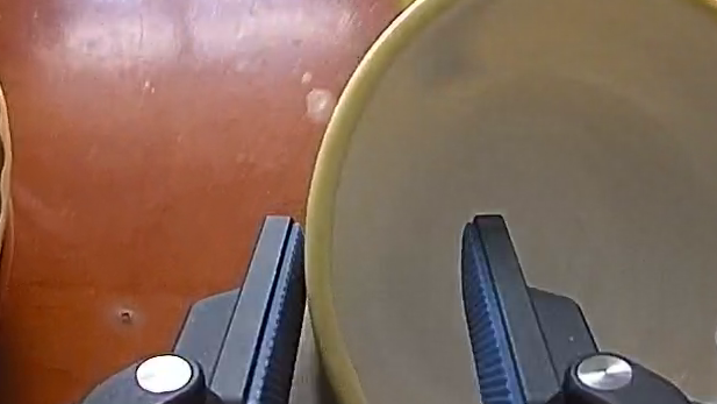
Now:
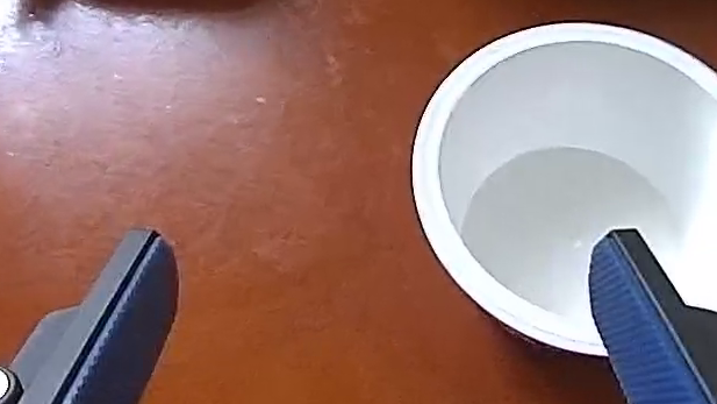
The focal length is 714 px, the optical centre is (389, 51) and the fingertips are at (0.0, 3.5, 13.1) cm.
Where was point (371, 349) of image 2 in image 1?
[646, 51]
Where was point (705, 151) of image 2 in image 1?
out of view
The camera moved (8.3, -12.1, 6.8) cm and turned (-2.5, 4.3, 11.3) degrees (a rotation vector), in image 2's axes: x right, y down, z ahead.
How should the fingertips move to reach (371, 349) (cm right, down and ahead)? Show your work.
Same point in image 1: (646, 51)
Lens distortion: significant, but it mostly cancels in the depth
Without the rotation = (646, 51) rotated by (2.5, -4.3, -11.3) degrees = (580, -24)
Parallax in y = -24 - 349 = -373 px
Pixels from centre = -24 - 51 = -75 px
Depth = (focal length · move down - pixels from centre · move ahead) / parallax = (714 · (-12.1) - (-75) · 6.8) / (-373) = (-8639.4 - (-510)) / (-373) = -8129.4 / (-373) = 21.8 cm
Right of the camera ≈ -0.6 cm
Down from the camera ≈ 9.7 cm
From the fingertips = (right, down, depth) - fingertips = (-0.6, 9.7, 21.8) - (0.0, 3.5, 13.1) = (-0.6, 6.2, 8.7) cm
Between the fingers? no
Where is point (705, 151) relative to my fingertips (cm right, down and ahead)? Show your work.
Same point in image 1: out of view, so can't triangulate
Depth ≈ 21.0 cm
Right of the camera ≈ 10.1 cm
Down from the camera ≈ 3.2 cm
From the fingertips = (right, down, depth) - fingertips = (10.1, 3.2, 21.0) - (0.0, 3.5, 13.1) = (10.1, -0.3, 7.9) cm
Between the fingers? no
